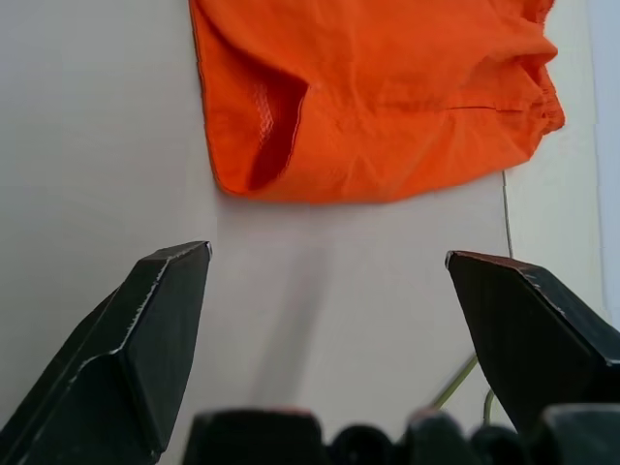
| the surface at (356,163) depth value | 167 millimetres |
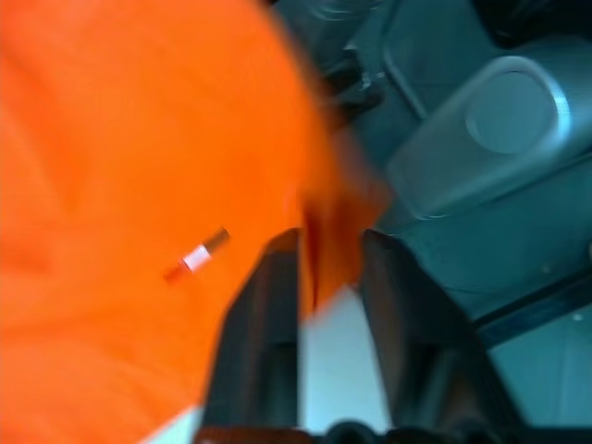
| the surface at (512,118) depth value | 272 millimetres |
